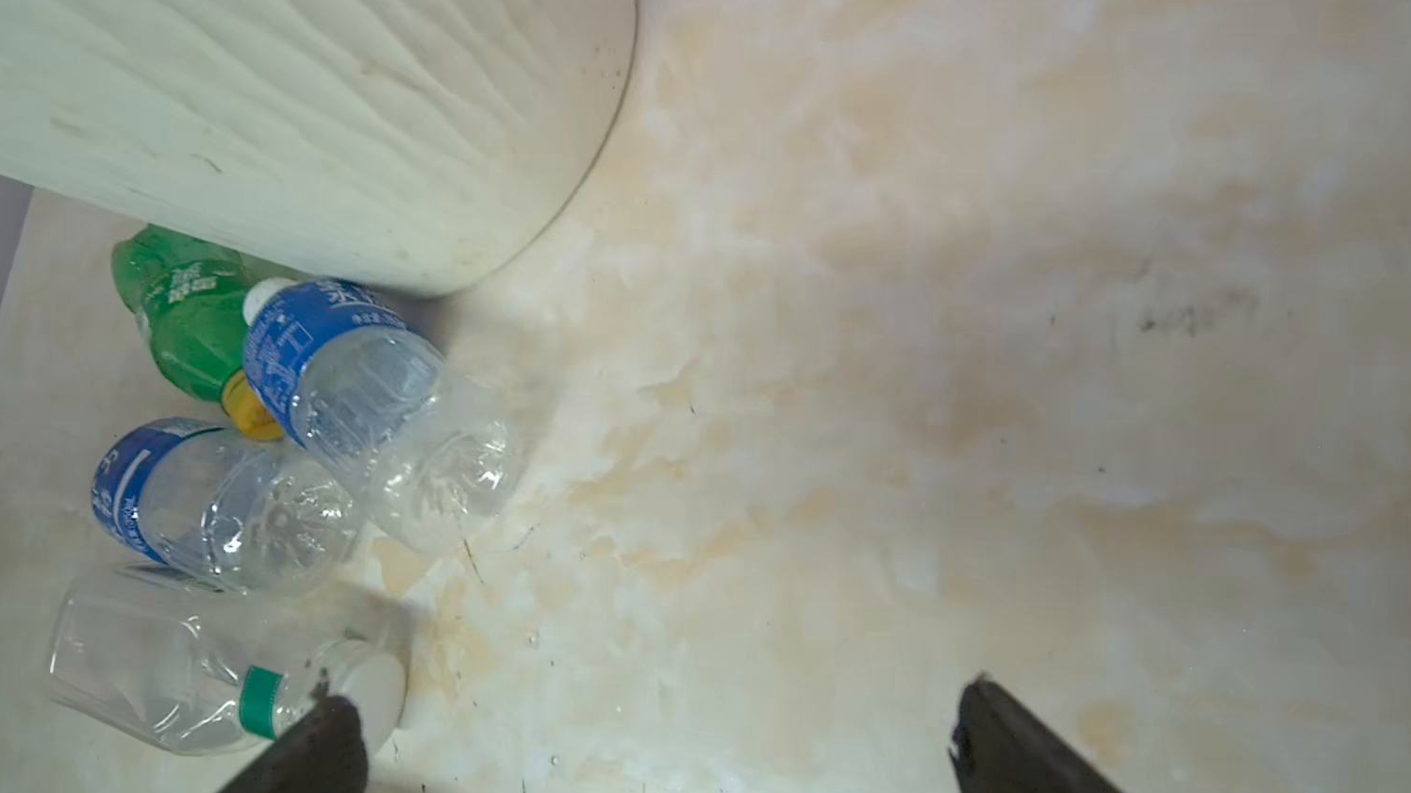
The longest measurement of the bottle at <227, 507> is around 0.121 m.
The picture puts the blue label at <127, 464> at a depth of 0.290 m.
